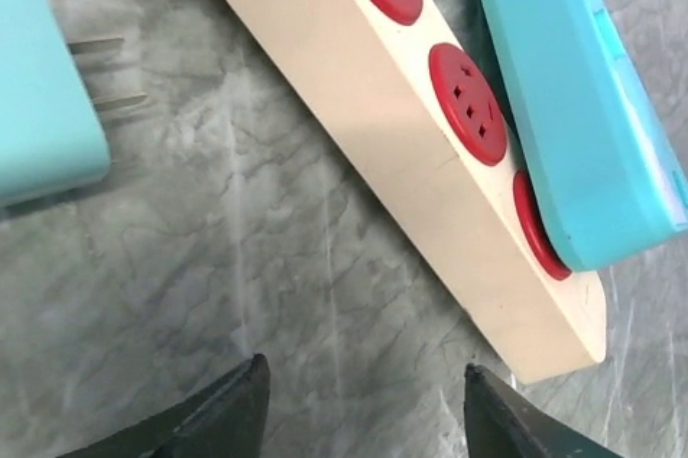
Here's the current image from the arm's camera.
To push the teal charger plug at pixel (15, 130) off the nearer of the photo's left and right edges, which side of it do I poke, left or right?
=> right
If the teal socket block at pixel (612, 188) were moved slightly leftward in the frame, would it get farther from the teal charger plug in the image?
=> no
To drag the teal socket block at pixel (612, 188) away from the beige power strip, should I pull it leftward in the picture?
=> no
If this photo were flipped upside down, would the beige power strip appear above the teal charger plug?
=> no
